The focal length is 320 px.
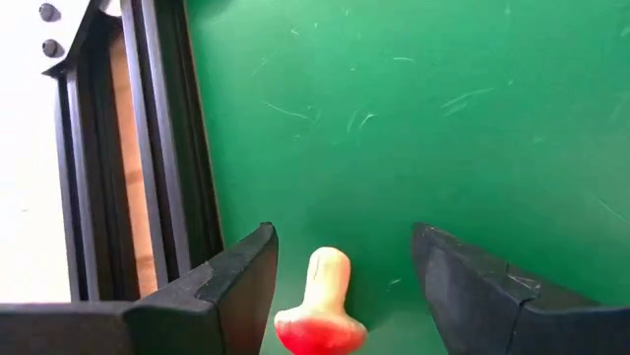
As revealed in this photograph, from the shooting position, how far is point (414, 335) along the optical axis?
111mm

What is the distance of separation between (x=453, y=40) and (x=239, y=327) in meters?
0.113

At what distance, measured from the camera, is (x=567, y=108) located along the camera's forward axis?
0.099m

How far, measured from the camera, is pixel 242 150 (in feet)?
0.464

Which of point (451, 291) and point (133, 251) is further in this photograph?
point (133, 251)

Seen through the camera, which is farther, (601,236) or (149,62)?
(149,62)

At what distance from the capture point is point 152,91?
13.9 cm

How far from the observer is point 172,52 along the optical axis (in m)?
0.143

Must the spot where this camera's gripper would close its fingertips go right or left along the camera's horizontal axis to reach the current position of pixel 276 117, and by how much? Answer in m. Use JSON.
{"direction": "left", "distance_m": 0.028}

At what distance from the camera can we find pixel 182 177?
0.430 ft

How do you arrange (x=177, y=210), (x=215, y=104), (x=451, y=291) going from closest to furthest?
(x=451, y=291) → (x=177, y=210) → (x=215, y=104)

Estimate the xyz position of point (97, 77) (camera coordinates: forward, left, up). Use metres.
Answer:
(0.165, 0.115, 0.054)

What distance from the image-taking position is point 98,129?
0.526 ft

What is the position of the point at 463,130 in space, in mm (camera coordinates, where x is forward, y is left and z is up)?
(110, -50, 17)

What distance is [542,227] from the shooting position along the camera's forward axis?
0.327ft

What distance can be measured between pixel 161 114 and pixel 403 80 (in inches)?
3.93

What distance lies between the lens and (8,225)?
0.656ft

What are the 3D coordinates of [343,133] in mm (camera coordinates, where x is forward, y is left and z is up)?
(125, -10, 18)

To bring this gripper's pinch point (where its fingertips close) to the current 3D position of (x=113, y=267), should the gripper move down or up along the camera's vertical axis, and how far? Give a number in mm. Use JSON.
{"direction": "down", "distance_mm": 22}

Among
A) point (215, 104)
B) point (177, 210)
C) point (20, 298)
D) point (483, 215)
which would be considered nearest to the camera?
point (483, 215)

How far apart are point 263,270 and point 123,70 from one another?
5.81 inches

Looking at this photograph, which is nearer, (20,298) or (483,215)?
(483,215)

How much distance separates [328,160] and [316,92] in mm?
29

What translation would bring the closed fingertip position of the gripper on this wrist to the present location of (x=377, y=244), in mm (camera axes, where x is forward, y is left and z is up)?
(8, -12, -4)

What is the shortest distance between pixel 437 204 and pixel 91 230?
151 millimetres

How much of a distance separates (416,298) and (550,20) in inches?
4.03

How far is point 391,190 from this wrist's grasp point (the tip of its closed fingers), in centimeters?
2.4
